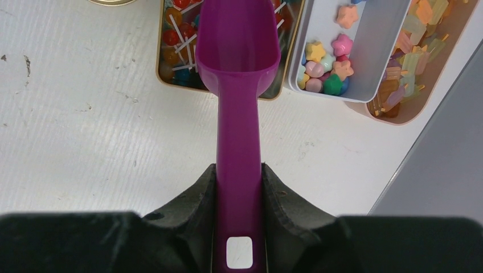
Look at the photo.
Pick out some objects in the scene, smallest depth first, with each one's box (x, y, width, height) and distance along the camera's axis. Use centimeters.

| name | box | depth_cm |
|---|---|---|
| red lollipop | [162, 30, 17, 16] | 21.2 |
| red lollipop | [178, 23, 17, 15] | 21.5 |
| yellow star bead | [306, 42, 20, 21] | 26.5 |
| green bead | [323, 74, 20, 22] | 26.7 |
| pink bead | [305, 61, 19, 17] | 26.7 |
| pink bead | [305, 78, 18, 15] | 27.3 |
| translucent plastic popsicle | [402, 15, 23, 19] | 27.4 |
| pink bead | [331, 34, 22, 22] | 27.4 |
| translucent plastic popsicle | [396, 31, 17, 22] | 28.2 |
| translucent plastic popsicle | [402, 52, 19, 23] | 29.1 |
| translucent plastic popsicle | [428, 34, 21, 29] | 29.5 |
| translucent plastic popsicle | [415, 52, 15, 23] | 29.9 |
| translucent plastic popsicle | [382, 86, 24, 25] | 30.0 |
| translucent plastic popsicle | [400, 75, 15, 22] | 30.2 |

